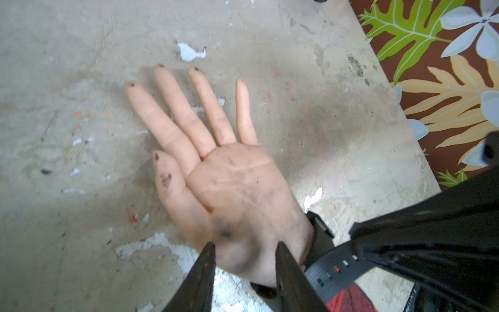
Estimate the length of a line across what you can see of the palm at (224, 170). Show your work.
True span ≈ 8.4 cm
Opposite edges: (161, 200), (266, 152)
Span in the image = √((266 − 161)² + (200 − 152)²) = 115 px
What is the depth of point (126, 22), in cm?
16.5
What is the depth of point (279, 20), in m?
0.298
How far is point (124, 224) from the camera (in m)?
0.123
